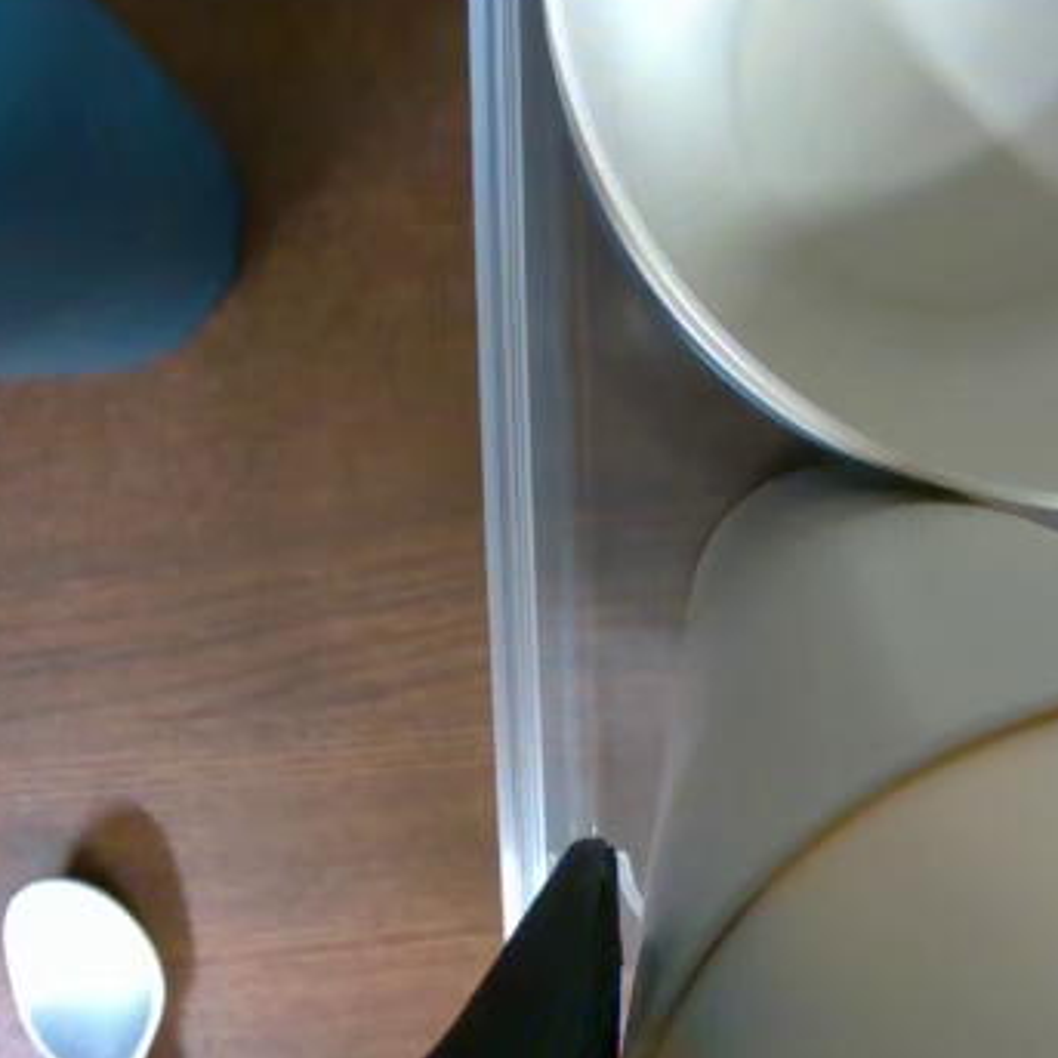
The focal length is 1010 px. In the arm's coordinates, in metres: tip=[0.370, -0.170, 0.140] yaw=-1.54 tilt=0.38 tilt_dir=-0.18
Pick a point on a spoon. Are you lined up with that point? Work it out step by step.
Spoon: at (87, 976)
Going straight down, the gripper lands at: (620, 623)
Error right in the image: about -0.127 m
Error up in the image: about -0.083 m
Image right, in the arm's axes = (cos(yaw), sin(yaw)) = (cos(-1.54), sin(-1.54)) = (0.031, -1.000)
Image up, in the arm's axes = (-sin(yaw), cos(yaw)) = (1.000, 0.031)
Move = error right * image right + error up * image up = -0.127 * (0.031, -1.000) + (-0.083) * (1.000, 0.031) = (-0.087, 0.124) m
Goal = tip + move = (0.370, -0.170) + (-0.087, 0.124) = (0.283, -0.046) m
Distance to move = sqrt((-0.087)^2 + 0.124^2) = 0.151 m
Lined up (within 0.02 m)? 0.151 >= 0.02, so no
